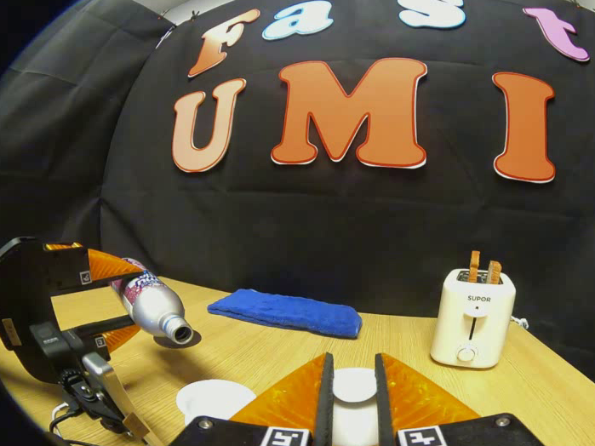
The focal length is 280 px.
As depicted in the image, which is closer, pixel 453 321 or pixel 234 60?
pixel 453 321

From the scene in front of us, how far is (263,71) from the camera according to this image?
0.732m

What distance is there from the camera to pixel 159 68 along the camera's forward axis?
0.999m

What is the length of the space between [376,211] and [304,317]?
1.083 ft

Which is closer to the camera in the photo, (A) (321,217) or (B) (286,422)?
(B) (286,422)

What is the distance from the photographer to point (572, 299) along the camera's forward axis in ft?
1.191

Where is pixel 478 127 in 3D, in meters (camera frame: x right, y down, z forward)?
(0.381, -0.249, 0.467)

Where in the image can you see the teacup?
(215, 397)

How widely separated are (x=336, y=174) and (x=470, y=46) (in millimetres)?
534

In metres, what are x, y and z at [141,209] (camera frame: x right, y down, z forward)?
(-0.645, -0.069, 0.990)

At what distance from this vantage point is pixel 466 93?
469 mm

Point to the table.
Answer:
(552,401)

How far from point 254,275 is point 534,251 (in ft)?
2.442

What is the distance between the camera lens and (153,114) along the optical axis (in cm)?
97.9

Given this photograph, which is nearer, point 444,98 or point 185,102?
point 444,98

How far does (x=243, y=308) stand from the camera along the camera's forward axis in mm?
656

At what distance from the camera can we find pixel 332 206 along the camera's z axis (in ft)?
2.183

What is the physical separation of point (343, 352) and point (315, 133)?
1.919 ft

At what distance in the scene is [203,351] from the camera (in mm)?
453
